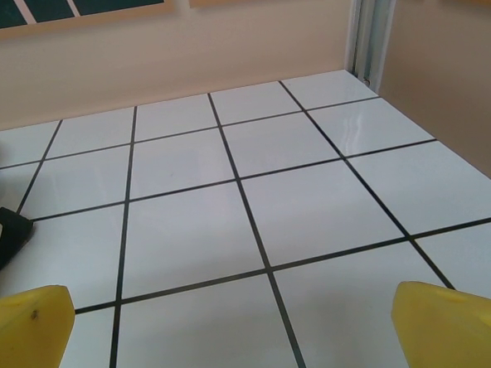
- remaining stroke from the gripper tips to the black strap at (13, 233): 15 cm
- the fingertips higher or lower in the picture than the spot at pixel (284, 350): higher
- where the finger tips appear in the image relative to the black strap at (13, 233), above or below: below
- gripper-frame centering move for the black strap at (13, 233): 17 cm left and 8 cm down
